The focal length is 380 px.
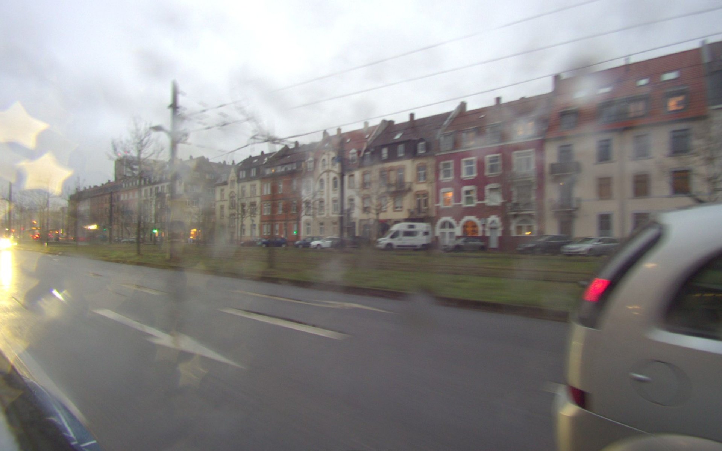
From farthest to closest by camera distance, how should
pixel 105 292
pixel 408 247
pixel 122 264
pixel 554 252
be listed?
pixel 408 247 → pixel 122 264 → pixel 105 292 → pixel 554 252

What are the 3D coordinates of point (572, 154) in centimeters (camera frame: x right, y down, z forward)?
(2053, -643, 3547)

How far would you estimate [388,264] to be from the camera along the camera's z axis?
19.1 m

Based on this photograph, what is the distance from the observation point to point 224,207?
248 ft

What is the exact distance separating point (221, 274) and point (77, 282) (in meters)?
4.70

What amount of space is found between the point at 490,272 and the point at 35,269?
67.1 ft

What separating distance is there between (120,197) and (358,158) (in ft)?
119

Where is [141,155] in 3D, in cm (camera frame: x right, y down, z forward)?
(-1257, -395, 2203)

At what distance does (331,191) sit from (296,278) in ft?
149

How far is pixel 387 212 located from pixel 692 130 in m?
29.9

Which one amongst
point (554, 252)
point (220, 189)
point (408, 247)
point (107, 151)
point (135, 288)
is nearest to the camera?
point (554, 252)

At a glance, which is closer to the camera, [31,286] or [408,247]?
[31,286]

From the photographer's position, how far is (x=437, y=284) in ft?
30.8

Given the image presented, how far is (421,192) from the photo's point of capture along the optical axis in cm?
4591

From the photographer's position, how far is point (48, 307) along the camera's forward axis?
26.5ft

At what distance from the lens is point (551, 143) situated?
1440 inches

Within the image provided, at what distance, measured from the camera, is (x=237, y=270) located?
15148mm

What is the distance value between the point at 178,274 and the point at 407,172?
118 feet

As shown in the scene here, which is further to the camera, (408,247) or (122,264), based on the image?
(408,247)

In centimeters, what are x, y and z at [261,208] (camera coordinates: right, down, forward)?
(-1693, -270, 6733)

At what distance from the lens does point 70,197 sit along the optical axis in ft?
99.1

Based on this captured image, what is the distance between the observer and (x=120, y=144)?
21.4 m

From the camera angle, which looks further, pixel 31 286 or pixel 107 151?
pixel 107 151
